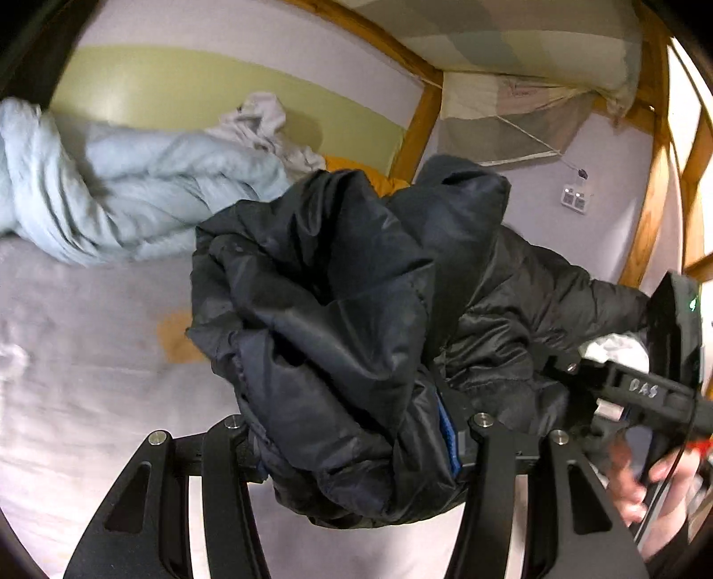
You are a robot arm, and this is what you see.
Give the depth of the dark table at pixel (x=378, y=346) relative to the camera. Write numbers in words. dark table not visible
What is the true 3D distance from the spot at pixel (x=344, y=522) to the light blue quilt at pixel (x=133, y=192)? Write numbers in words. sixty-one centimetres
In this picture, how far from the camera is the spot at pixel (x=222, y=434)? Write numbers in words. seven centimetres
